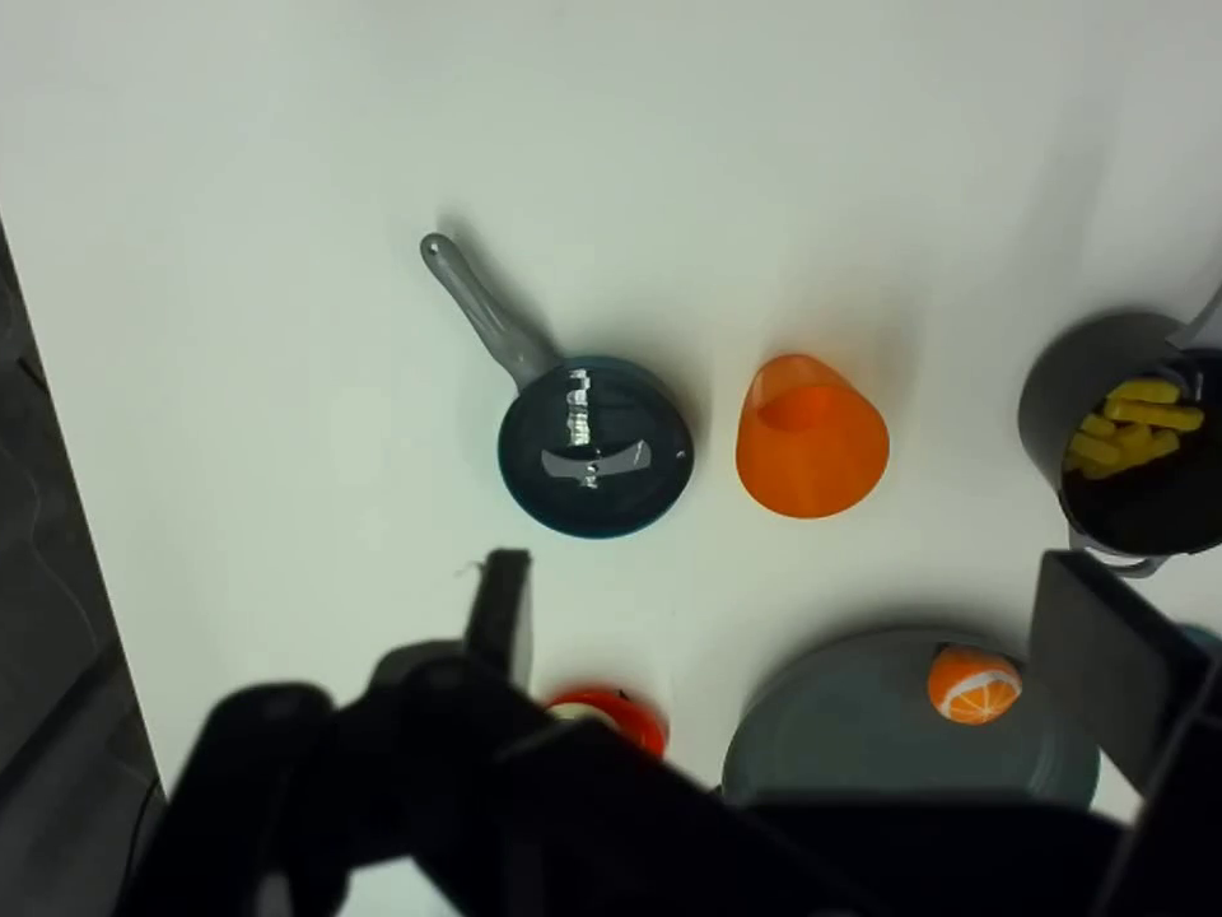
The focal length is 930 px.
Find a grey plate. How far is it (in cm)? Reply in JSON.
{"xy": [840, 734], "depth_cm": 67.1}
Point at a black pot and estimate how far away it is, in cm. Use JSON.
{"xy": [1162, 511], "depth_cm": 51.7}
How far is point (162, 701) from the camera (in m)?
0.714
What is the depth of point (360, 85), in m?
0.492
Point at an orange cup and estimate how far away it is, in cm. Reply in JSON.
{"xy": [812, 437], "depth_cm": 55.4}
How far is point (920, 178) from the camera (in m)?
0.498
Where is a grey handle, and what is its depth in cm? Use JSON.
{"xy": [518, 348], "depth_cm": 53.0}
